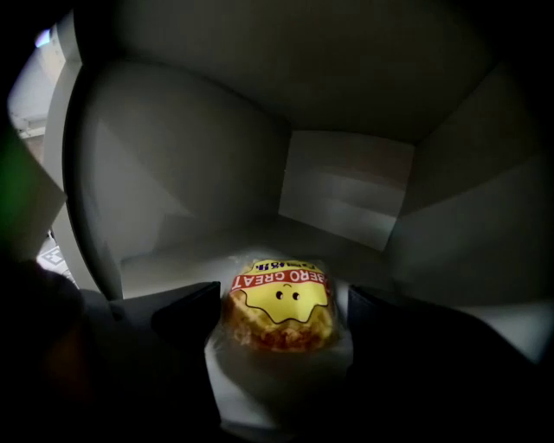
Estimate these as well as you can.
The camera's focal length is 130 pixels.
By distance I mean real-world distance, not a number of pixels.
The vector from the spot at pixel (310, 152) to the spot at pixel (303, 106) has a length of 120 millimeters.
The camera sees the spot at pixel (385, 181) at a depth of 212 millimeters.
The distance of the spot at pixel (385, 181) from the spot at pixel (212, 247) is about 331 millimeters.
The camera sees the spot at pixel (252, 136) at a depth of 215 millimeters.
